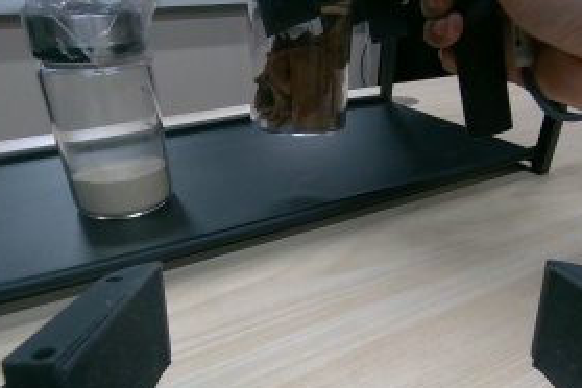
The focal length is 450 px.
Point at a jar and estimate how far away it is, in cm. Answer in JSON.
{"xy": [301, 30], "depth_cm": 25.9}
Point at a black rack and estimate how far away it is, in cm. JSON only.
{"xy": [261, 182], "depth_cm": 30.7}
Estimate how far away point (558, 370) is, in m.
0.088
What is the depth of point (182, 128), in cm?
39.5
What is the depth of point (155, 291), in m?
0.094
